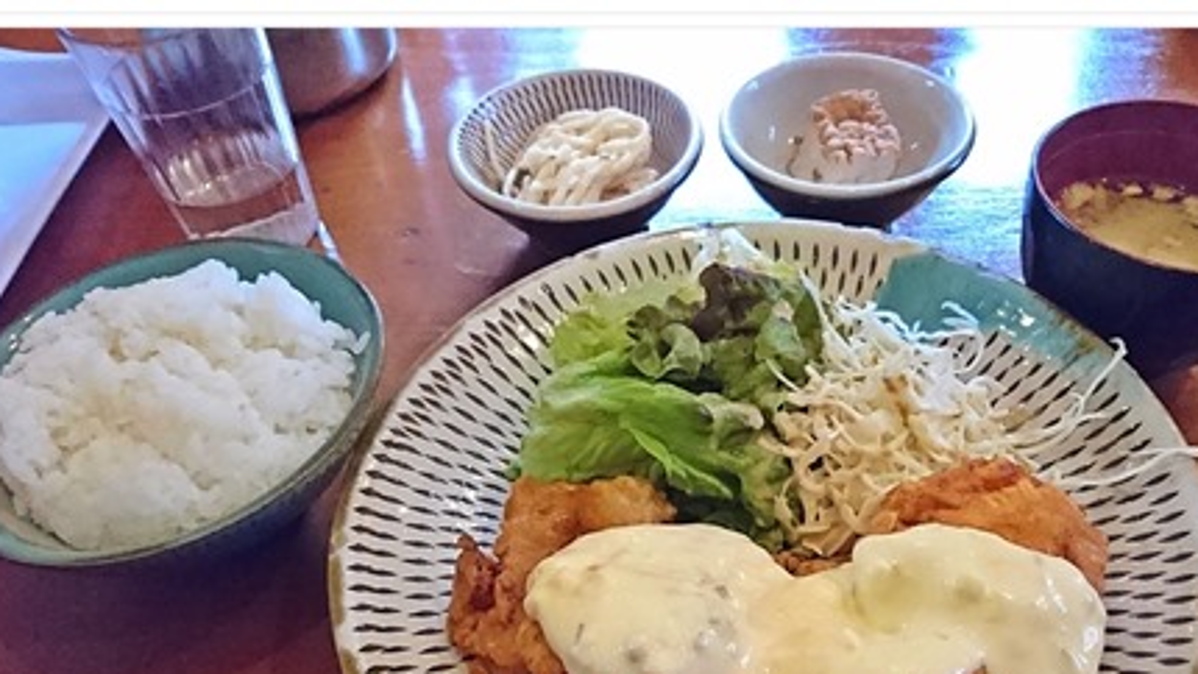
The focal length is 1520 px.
1. Not the pixel distance, the real one: how far is the shredded cabbage seen at (906, 419) from the rice bowl seen at (160, 413)? Give it in inches. No need to be exact.
Looks like 9 inches.
2. How long do you think the shredded cabbage is? Give it in inches. No need to be exact.
I make the shredded cabbage about 5 inches.
3. What is the true length of the side dish of salad seen at (770, 402), not its size in pixels? Give it in inches. No need to be exact.
I'd guess 8 inches.
